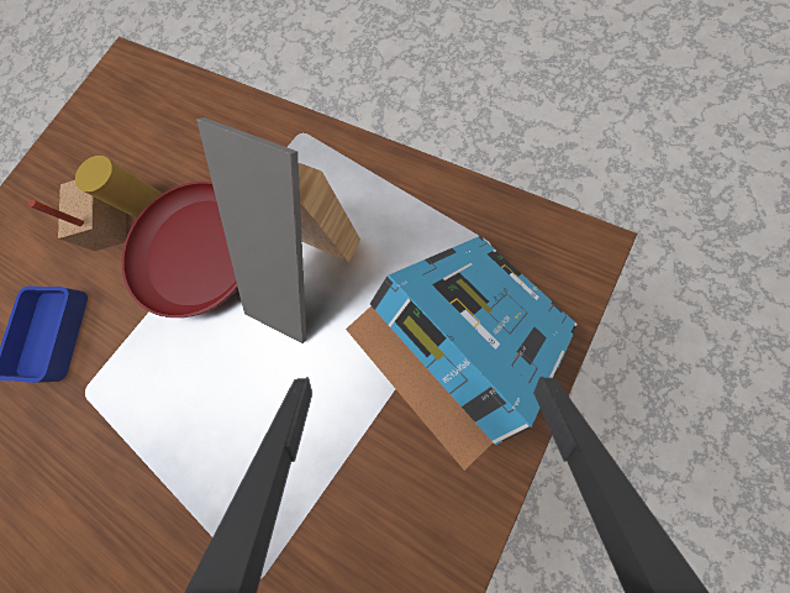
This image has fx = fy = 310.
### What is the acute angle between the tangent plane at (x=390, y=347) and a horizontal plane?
0 degrees

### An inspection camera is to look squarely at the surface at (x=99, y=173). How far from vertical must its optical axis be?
0 degrees

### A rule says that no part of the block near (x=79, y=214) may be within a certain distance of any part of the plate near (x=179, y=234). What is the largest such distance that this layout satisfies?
2.6 centimetres

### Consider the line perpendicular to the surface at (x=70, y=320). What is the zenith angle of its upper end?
90 degrees

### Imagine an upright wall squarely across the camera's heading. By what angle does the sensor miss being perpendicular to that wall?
14 degrees

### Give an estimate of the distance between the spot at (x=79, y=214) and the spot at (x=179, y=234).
10.9 centimetres

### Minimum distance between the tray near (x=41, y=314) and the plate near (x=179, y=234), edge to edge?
7.2 centimetres

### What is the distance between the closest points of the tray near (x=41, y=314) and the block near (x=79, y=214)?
5.4 centimetres

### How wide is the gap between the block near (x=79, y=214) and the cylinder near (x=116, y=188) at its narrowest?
1.1 centimetres

